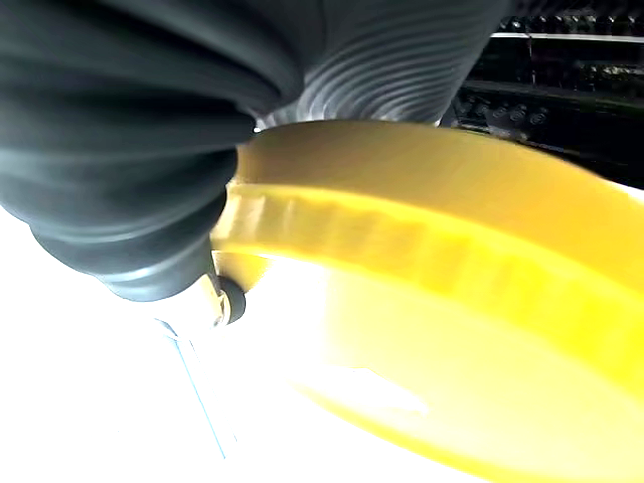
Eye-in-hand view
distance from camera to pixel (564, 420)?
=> 10.1 cm.
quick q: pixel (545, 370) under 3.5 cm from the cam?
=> No.
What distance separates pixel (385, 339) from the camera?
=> 11.0 cm.
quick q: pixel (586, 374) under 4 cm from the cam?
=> No.
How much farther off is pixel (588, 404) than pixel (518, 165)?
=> 2.2 cm.
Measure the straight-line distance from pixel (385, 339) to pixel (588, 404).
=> 5.8 cm.
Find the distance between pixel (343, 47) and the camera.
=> 6.9 cm.
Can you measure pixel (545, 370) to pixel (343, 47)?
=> 9.4 cm.
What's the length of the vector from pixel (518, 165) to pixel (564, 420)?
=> 8.9 cm.
